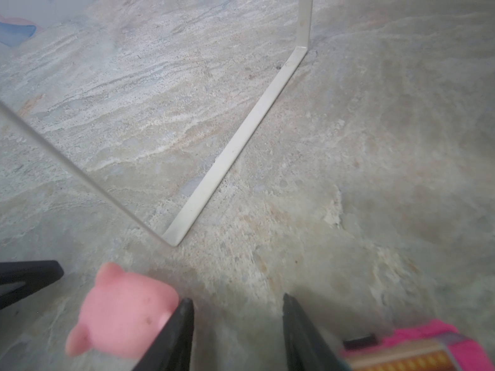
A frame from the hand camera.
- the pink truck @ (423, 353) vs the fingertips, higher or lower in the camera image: lower
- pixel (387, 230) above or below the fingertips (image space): above
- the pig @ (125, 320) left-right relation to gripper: left
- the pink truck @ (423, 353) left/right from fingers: 2 in right
